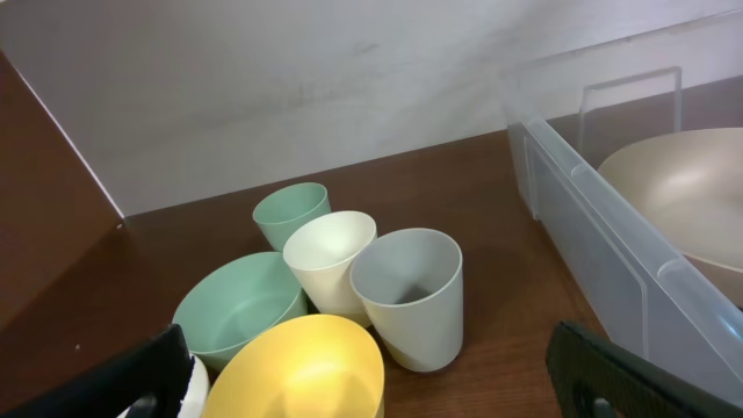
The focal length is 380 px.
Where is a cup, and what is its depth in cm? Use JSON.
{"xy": [406, 271], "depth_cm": 29.4}
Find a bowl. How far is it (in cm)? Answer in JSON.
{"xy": [305, 373], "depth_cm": 29.1}
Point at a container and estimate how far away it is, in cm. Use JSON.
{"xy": [633, 88], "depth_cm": 40.2}
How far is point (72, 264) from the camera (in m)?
0.60
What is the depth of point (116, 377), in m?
0.07
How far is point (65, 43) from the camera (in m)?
0.56
